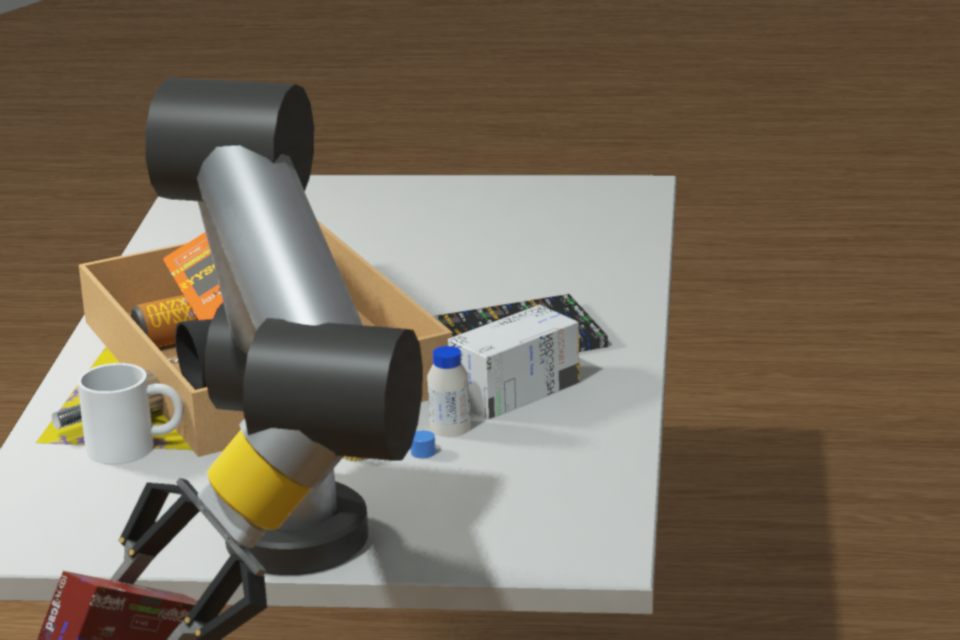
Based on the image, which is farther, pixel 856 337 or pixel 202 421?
pixel 856 337

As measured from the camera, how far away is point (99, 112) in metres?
5.45

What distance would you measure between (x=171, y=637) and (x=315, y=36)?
4241 millimetres

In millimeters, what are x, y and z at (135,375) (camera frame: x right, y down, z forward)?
(-366, 59, 2422)

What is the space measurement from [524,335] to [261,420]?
28.49 inches

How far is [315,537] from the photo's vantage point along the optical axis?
7.116ft

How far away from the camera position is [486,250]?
9.499ft

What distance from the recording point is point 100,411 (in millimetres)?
2373

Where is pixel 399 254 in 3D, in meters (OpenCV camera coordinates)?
(-0.102, -0.083, 2.894)

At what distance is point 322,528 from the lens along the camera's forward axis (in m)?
2.18

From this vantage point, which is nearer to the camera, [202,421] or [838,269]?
[202,421]

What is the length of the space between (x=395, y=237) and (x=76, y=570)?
87.1 cm

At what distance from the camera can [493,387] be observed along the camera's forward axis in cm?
245.0

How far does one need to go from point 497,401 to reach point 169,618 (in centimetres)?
66.5

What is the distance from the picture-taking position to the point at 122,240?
184.89 inches

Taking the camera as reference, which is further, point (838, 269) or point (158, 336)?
point (838, 269)

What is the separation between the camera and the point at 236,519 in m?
1.82
